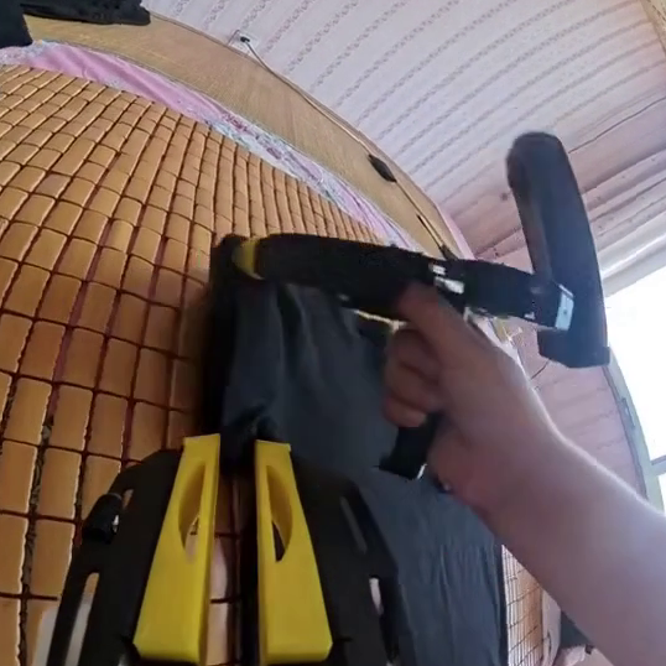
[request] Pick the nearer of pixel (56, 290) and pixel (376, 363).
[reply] It's pixel (56, 290).
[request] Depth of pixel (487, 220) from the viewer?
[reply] Somewhere near 197.6 cm.
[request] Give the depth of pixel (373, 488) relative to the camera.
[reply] 29.8 cm or so.
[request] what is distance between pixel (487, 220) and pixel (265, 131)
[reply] ~169.1 cm
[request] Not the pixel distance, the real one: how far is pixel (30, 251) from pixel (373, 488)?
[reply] Close to 33.4 cm.
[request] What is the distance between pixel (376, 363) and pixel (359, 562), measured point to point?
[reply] Somewhere around 34.8 cm.
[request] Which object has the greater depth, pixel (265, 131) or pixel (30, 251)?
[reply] Pixel (265, 131) lies farther out.
